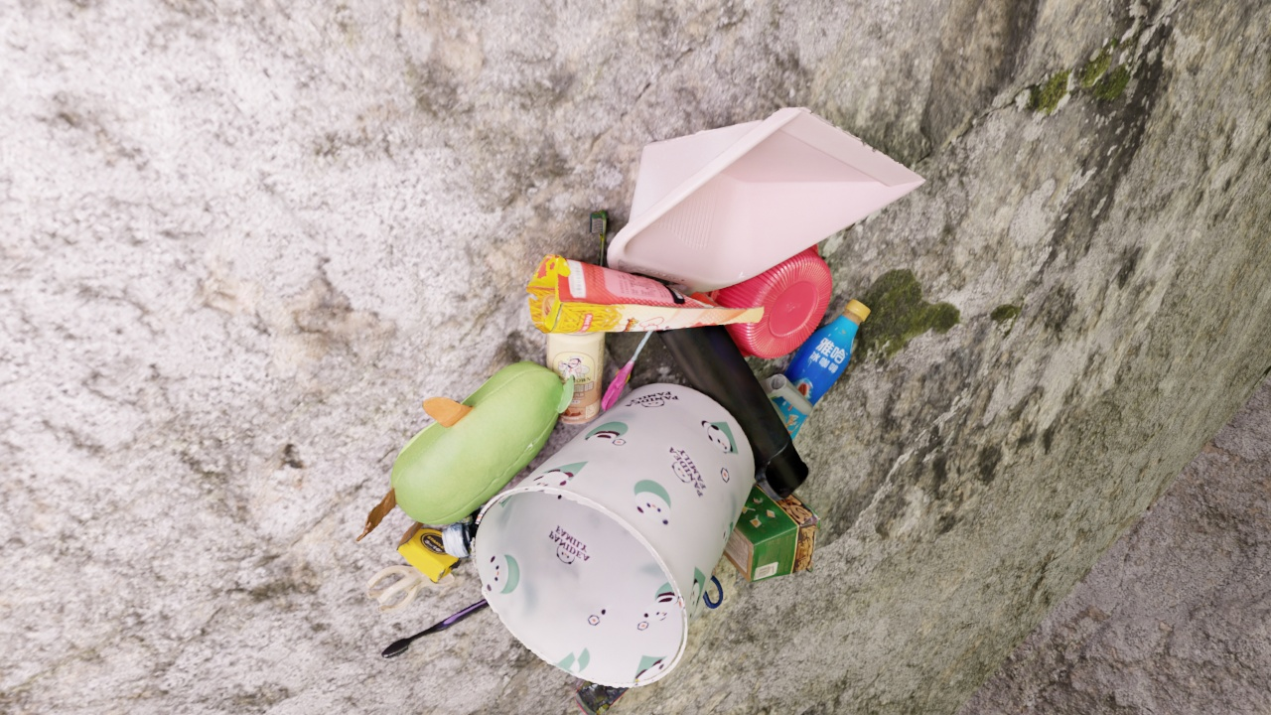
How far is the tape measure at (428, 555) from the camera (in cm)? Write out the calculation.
Endpoints: (411, 534), (450, 573)
Actual size ≈ 5.8 cm
Size in pixels = √((450 − 411)² + (573 − 534)²) = 55 px
Focal length ≈ 910 px
Depth = focal length × actual size / size in pixels = 910 × 5.8 / 55 = 96.0 cm
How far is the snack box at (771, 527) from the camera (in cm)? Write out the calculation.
Endpoints: (758, 485), (758, 580)
Actual size ≈ 13.7 cm
Size in pixels = 580 − 485 = 95 px
Depth = focal length × actual size / size in pixels = 910 × 13.7 / 95 = 131.2 cm
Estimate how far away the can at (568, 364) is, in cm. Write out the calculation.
Endpoints: (576, 333), (573, 425)
Actual size ≈ 9.4 cm
Size in pixels = √((576 − 573)² + (425 − 333)²) = 92 px
Depth = focal length × actual size / size in pixels = 910 × 9.4 / 92 = 93.0 cm
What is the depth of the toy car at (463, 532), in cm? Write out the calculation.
Endpoints: (464, 517), (464, 559)
Actual size ≈ 4.4 cm
Size in pixels = 559 − 517 = 42 px
Depth = focal length × actual size / size in pixels = 910 × 4.4 / 42 = 95.3 cm
